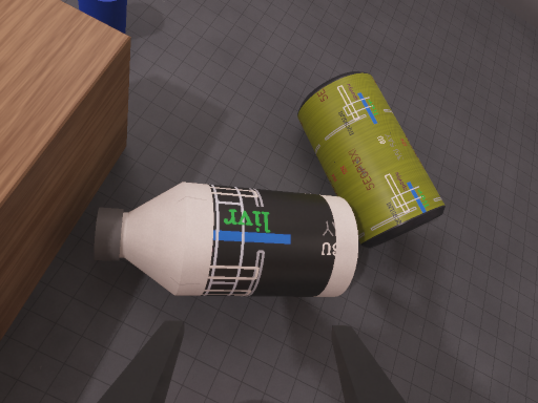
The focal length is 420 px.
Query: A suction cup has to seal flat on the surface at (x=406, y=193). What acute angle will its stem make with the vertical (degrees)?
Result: around 19 degrees
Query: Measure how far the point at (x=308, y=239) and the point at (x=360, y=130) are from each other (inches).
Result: around 4 inches
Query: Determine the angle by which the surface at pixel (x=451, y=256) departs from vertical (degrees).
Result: around 90 degrees
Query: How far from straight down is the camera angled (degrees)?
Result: around 29 degrees
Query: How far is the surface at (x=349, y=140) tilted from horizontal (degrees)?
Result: around 49 degrees
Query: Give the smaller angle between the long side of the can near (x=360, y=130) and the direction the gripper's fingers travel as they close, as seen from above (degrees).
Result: around 63 degrees
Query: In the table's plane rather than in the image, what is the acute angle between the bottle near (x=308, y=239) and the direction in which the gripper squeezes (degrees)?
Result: around 4 degrees
